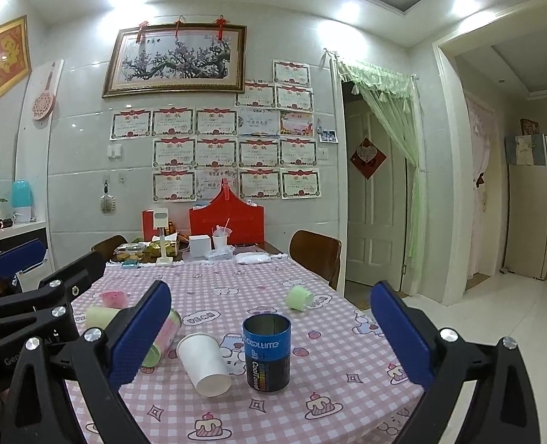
Which one is more distant from the lens: pixel <301, 205> or pixel <197, 145>? Answer in a sentence. Answer: I'd go with pixel <301, 205>.
For the log: distance between pixel <357, 267> and pixel <197, 145>, in metres? Tell me briefly. Answer: Close to 2.05 metres.
checking depth order, pixel <221, 264> or pixel <75, 247> nearer the camera? Tell me briefly. Answer: Going with pixel <221, 264>.
How distant is pixel <201, 404> from pixel <96, 129>, in metres? Answer in a sentence. Answer: It comes to 1.66 metres.
is pixel <201, 404> further away than 0.19 metres from cam
Return a boolean. Answer: true
